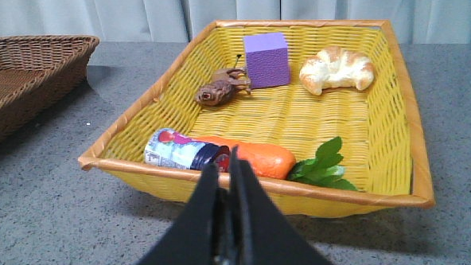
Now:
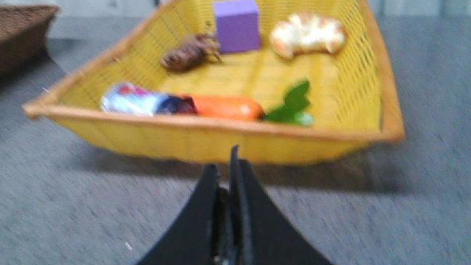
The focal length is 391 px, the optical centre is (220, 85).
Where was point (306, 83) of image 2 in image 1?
[338, 139]
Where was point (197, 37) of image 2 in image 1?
[228, 72]
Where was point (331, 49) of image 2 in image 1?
[360, 87]
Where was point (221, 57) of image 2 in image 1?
[252, 92]
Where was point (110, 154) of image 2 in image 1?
[151, 197]
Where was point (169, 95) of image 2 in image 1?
[206, 143]
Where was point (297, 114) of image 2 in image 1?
[329, 168]
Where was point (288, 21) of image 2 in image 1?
[317, 57]
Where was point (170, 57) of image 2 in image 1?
[203, 94]
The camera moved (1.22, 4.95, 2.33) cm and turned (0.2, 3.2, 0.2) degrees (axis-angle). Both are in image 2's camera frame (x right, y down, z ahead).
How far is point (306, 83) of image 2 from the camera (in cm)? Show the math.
Match in image 1: (338, 139)
Lens distortion: small
Corrected for the turn = (338, 139) rotated by (-0.2, -3.2, -0.2) degrees = (315, 139)
Shift in y = 139 − 83 = 56 px
Pixels from centre = 139 − 85 = 54 px
Depth = (focal length × move down − pixels from centre × move ahead) / shift = (391 × 4.95 − 54 × 2.33) / 56 = (1935.45 − 125.82) / 56 = 1809.63 / 56 = 32.3 cm
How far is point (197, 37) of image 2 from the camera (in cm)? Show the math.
Match in image 1: (228, 72)
Lens distortion: small
Corrected for the turn = (228, 72) rotated by (-0.2, -3.2, -0.2) degrees = (206, 73)
Shift in y = 73 − 37 = 36 px
Pixels from centre = 73 − 85 = -12 px
Depth = (focal length × move down − pixels from centre × move ahead) / shift = (391 × 4.95 − (-12) × 2.33) / 36 = (1935.45 − (-27.96)) / 36 = 1963.41 / 36 = 54.5 cm
